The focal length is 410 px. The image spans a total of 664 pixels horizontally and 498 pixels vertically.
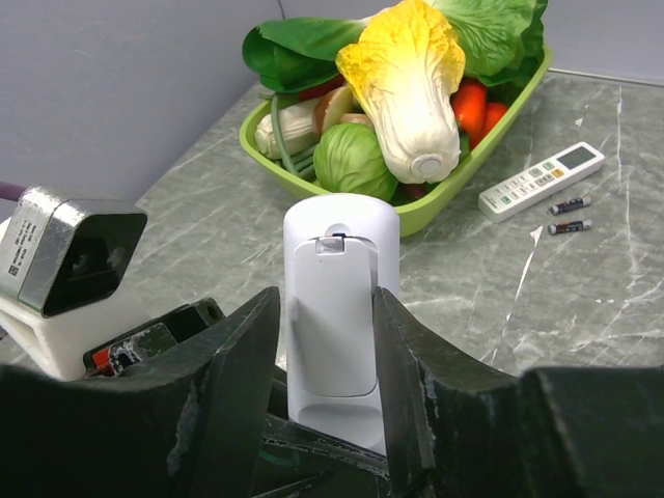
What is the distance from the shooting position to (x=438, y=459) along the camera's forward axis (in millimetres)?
61

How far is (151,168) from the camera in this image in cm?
62.6

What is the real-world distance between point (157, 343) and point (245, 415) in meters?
0.060

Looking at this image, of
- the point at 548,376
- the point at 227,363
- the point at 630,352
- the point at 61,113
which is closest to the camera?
the point at 548,376

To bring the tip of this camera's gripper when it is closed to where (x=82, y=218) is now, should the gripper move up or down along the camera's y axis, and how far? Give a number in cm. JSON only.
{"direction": "up", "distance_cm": 2.8}

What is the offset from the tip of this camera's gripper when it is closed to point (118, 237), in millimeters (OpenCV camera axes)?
(-80, -22, 7)

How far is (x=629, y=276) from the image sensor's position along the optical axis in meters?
0.392

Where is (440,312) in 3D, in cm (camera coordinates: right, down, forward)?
(10.0, 6.5, 40.5)

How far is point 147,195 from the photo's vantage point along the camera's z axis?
58.6 centimetres

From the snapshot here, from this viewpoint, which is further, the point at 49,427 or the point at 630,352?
the point at 630,352

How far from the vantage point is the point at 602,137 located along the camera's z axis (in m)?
0.501

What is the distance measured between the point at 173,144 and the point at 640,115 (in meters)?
0.659

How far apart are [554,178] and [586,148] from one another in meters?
0.063

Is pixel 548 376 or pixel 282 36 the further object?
pixel 282 36

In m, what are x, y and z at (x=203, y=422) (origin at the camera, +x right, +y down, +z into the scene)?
(-0.024, 0.031, 0.072)

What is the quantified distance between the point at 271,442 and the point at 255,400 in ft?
0.137

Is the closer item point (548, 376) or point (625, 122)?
point (548, 376)

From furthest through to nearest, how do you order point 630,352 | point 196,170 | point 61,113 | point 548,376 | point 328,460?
point 196,170
point 61,113
point 630,352
point 328,460
point 548,376

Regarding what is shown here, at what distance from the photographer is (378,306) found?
134 millimetres

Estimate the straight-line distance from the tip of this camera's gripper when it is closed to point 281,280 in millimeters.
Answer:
316

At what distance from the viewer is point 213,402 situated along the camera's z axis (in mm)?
77

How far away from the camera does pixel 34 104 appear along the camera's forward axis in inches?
18.47

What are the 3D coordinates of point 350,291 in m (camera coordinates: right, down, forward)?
(0.004, 0.016, 0.149)

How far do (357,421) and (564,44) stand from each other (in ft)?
2.105

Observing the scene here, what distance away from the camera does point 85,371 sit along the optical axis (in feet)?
0.471

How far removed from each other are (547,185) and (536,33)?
17.4cm

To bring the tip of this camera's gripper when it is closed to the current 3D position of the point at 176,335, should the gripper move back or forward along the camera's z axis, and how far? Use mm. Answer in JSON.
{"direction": "forward", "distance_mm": 25}
